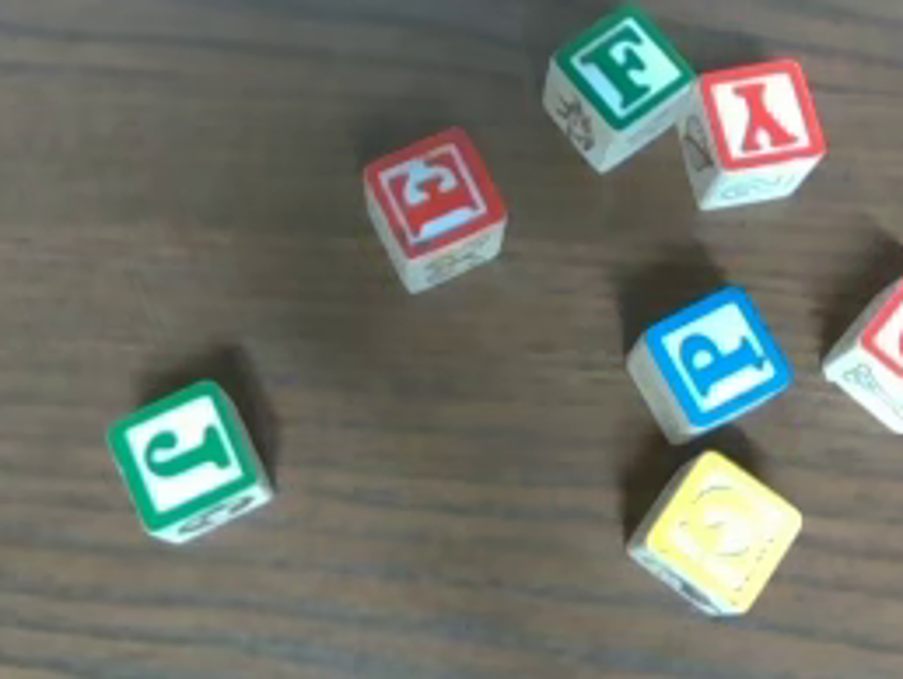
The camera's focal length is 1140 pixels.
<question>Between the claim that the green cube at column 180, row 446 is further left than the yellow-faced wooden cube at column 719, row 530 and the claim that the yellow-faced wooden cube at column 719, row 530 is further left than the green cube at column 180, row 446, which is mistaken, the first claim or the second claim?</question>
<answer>the second claim</answer>
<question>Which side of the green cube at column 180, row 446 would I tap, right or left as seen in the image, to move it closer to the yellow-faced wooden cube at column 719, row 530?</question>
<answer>left</answer>
